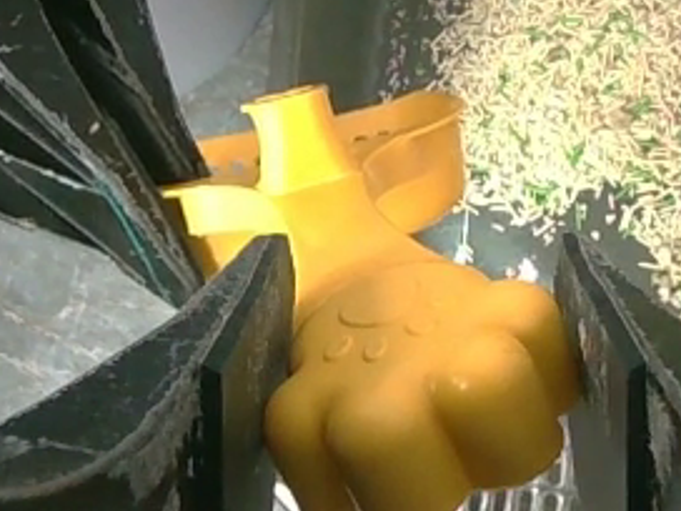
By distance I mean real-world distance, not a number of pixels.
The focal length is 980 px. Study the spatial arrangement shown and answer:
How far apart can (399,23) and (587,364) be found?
1.311 feet

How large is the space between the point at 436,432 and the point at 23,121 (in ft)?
0.485

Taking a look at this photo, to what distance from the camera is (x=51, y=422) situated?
3.40 inches

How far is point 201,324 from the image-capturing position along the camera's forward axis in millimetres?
110

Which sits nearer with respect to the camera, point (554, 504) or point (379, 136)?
point (379, 136)

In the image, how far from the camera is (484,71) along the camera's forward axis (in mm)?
470

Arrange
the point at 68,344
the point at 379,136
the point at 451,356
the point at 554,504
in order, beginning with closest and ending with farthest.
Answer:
the point at 451,356 < the point at 379,136 < the point at 554,504 < the point at 68,344

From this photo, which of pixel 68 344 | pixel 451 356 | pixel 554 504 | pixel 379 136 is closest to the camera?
pixel 451 356

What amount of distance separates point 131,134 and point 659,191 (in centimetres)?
27.0

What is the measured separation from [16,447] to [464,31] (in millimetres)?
426

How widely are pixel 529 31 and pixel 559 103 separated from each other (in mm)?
40

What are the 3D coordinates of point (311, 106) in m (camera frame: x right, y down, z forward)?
(-0.006, -0.032, 0.207)

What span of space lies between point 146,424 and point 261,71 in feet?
1.534

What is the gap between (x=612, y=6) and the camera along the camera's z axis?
0.436 metres

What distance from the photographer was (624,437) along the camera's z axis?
97mm

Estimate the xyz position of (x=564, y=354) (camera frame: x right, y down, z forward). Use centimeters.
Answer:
(2.8, 1.2, 12.3)

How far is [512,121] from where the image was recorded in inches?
18.14

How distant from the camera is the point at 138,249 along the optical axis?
23.3 centimetres

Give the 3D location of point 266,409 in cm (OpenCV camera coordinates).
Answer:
(-0.9, 1.8, 12.3)

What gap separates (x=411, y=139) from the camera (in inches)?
9.17

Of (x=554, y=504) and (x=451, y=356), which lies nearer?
(x=451, y=356)

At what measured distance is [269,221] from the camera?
209 mm
